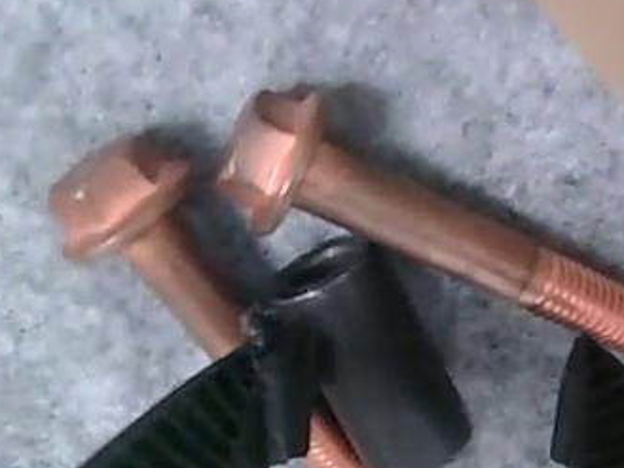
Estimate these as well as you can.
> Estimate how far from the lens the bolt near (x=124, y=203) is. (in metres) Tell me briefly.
I'd say 0.104 meters.
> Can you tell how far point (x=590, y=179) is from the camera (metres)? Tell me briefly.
Close to 0.114 meters.
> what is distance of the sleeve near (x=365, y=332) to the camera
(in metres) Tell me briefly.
It's roughly 0.111 meters from the lens.
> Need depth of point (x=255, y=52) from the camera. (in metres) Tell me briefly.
Approximately 0.109 meters.
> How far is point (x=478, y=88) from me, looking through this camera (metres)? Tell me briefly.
Somewhere near 0.110 meters.
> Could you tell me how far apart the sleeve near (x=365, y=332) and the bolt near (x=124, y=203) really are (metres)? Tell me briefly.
The distance is about 0.034 meters.
